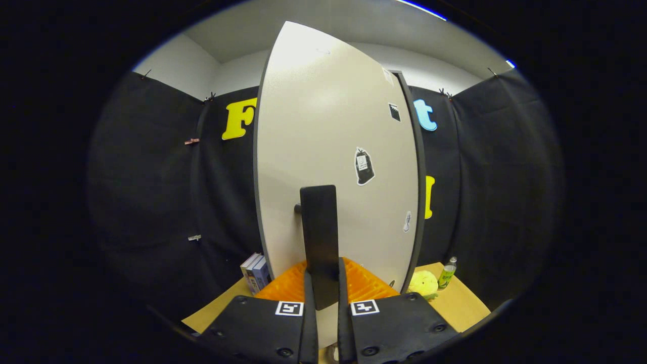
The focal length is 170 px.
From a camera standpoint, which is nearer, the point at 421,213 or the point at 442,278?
the point at 421,213

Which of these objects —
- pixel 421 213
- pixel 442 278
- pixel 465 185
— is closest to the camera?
pixel 421 213

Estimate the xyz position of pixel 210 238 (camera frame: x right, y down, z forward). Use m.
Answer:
(-0.730, 0.361, 0.806)

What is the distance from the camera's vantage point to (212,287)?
75.0 centimetres

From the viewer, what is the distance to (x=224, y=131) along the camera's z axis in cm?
81.1

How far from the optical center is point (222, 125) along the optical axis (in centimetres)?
81.0

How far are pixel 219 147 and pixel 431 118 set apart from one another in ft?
4.328

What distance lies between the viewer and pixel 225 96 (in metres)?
0.810

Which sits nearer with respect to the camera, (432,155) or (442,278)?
(442,278)

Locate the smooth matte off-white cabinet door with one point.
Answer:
[329, 132]

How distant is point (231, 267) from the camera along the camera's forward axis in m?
0.807

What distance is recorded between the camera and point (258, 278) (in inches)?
19.91

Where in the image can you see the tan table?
(459, 304)

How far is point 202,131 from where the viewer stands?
0.809 metres

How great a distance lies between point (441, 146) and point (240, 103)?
1.277 meters

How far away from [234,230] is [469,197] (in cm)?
143.7

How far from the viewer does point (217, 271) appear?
31.69 inches

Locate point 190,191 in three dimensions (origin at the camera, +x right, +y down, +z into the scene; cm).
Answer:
(-86.0, 2.4, 78.6)

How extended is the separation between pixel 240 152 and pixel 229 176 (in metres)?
0.167
